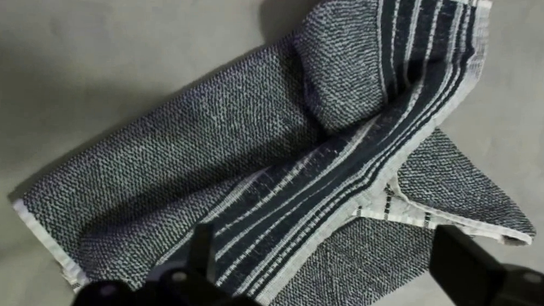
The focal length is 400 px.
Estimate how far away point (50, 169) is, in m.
0.316
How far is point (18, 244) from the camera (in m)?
0.319
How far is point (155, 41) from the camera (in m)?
0.317
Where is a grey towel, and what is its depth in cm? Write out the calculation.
Location: (297, 153)
Opposite edges: (64, 273), (453, 108)
Size in pixels = √((453 − 64)² + (273 − 108)²) = 423 px
Physical size ≈ 34.6 cm
Depth = focal length × physical size / size in pixels = 400 × 34.6 / 423 = 32.7 cm
